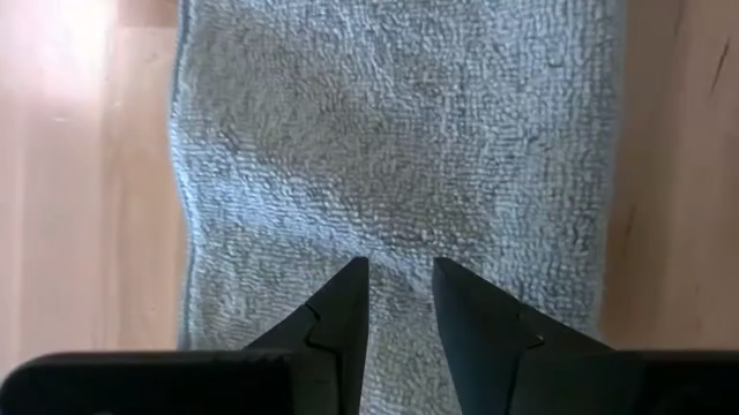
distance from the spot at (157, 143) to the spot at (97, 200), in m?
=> 0.042 meters
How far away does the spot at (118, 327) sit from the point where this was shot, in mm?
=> 169 millimeters
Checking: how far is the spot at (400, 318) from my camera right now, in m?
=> 0.128 meters
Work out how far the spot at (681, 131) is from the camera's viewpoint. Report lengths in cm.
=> 10.7 centimeters
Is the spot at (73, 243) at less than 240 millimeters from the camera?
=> yes
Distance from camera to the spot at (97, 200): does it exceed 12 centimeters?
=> yes
